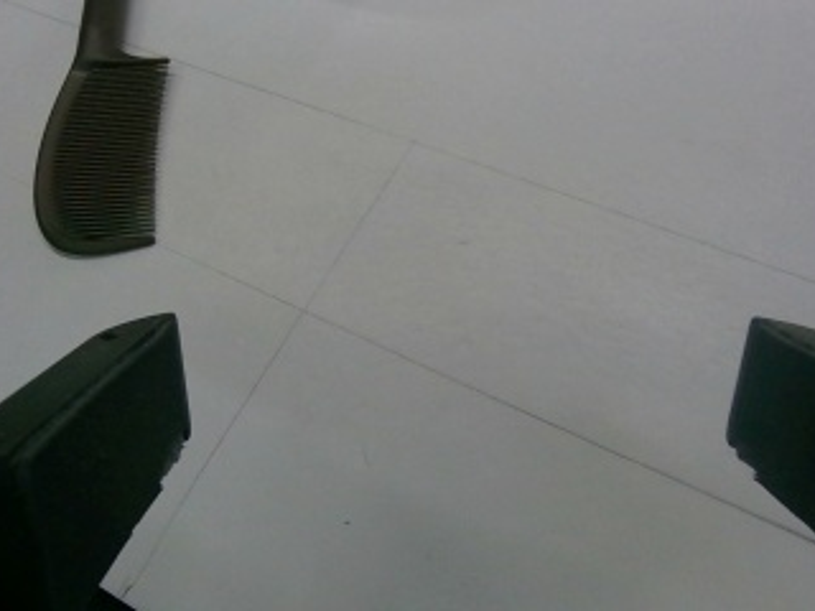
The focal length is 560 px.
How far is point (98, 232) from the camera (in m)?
0.227
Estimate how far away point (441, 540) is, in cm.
17.0
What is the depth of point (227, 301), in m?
0.212
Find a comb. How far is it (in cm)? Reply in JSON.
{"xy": [95, 176], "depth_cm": 23.9}
